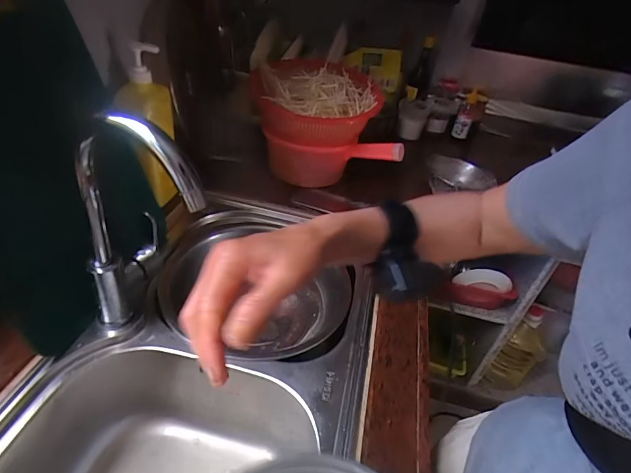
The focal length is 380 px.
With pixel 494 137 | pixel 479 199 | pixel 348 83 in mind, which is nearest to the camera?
pixel 479 199

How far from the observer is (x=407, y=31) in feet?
3.82

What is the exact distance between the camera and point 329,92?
81.8cm

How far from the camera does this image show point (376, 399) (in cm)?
48.9

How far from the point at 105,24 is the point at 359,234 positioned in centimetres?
55.1

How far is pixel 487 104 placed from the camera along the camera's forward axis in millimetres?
1223

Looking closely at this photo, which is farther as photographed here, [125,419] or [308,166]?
[308,166]

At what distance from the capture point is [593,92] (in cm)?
136.5

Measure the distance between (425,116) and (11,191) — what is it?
3.494 feet

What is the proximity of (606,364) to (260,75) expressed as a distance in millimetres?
857

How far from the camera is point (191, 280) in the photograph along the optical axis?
744 millimetres

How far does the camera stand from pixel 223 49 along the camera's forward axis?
109.6 centimetres

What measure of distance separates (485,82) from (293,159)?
2.800 feet

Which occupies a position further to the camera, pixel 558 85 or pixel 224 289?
pixel 558 85

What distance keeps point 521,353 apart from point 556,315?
288 mm

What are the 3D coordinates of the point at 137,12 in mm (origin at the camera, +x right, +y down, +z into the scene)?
(-504, -636, 1081)

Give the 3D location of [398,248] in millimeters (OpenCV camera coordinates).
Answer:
(75, 11, 344)

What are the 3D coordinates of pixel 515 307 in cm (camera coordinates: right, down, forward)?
(59.3, 21.1, 113.0)

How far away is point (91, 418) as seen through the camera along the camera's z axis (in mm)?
572

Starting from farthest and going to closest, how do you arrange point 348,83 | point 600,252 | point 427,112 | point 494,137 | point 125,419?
1. point 494,137
2. point 427,112
3. point 348,83
4. point 125,419
5. point 600,252

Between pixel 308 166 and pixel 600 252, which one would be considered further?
pixel 308 166

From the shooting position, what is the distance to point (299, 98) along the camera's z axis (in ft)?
2.58

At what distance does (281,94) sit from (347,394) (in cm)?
58.3
